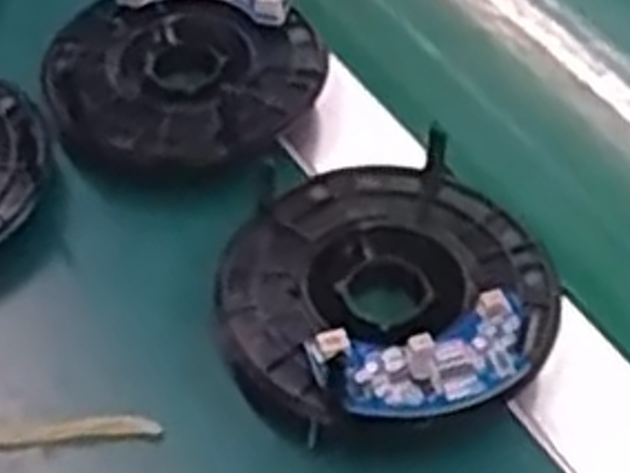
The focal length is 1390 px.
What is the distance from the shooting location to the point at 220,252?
0.453 metres

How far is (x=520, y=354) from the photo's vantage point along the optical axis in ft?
1.351

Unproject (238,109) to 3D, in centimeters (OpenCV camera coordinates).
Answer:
(-2.7, -4.4, 48.6)

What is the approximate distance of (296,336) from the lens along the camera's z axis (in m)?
0.419

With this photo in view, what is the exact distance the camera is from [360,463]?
1.376 ft

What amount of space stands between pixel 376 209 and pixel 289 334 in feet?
0.193

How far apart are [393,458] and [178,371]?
0.072m

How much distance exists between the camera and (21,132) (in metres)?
0.479

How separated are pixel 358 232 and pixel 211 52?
0.346ft

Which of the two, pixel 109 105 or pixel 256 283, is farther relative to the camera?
pixel 109 105

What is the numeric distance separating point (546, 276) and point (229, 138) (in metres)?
0.117

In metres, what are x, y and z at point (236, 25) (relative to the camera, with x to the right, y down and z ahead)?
(-0.030, -0.079, 0.518)

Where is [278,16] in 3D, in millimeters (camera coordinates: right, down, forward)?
(-14, -82, 518)

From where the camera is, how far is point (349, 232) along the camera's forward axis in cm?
45.0

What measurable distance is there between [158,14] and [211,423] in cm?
17.3

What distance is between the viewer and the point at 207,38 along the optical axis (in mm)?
518

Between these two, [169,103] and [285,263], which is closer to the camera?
[285,263]

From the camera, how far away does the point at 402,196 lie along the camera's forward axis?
0.459m

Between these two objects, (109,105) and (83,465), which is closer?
(83,465)

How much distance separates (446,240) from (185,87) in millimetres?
118

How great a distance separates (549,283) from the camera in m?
0.442
